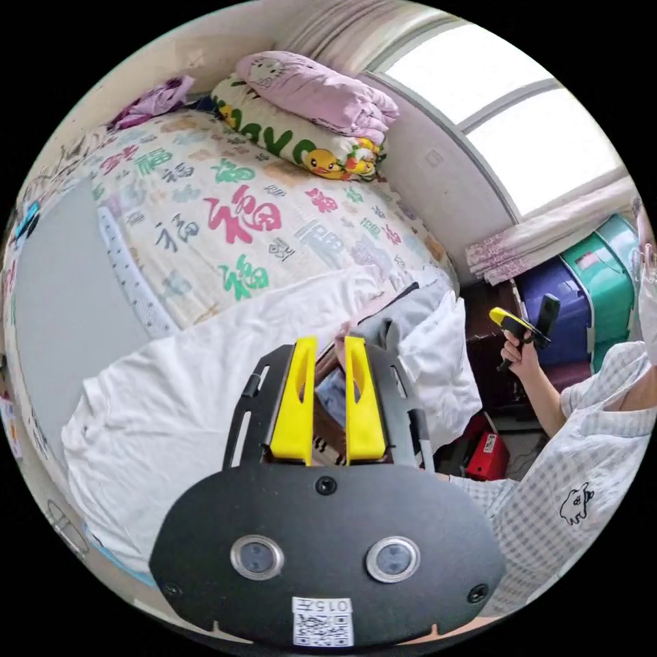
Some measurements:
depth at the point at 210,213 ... 40 cm.
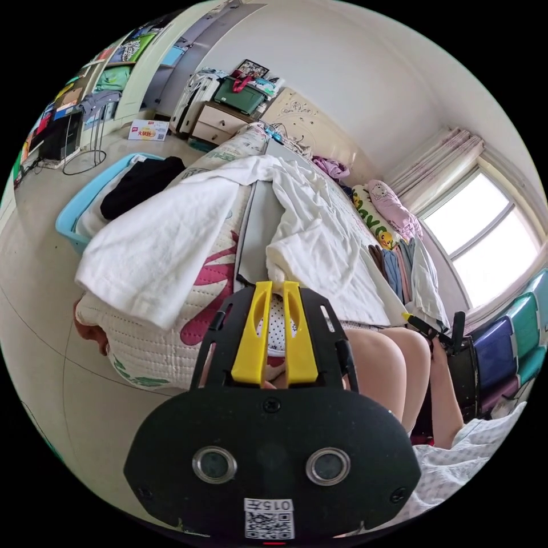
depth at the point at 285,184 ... 41 cm.
